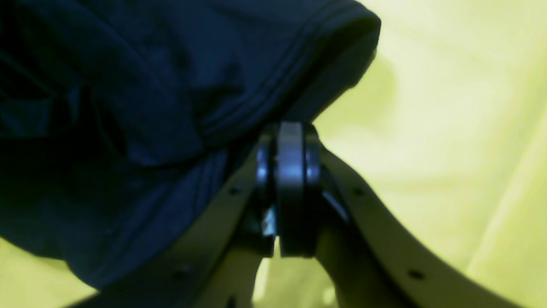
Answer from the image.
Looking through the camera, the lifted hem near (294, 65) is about 142 mm away.
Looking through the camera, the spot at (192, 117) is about 146 mm away.
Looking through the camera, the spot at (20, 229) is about 159 mm away.
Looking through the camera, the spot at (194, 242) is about 67 mm away.
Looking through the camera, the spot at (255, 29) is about 145 mm away.
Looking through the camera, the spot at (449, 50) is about 183 mm away.
